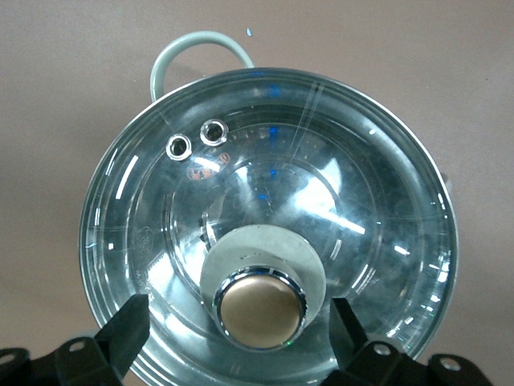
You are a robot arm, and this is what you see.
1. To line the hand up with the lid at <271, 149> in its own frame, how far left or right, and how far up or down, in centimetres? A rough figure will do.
right 2, up 9
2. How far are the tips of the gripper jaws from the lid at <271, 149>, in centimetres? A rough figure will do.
11
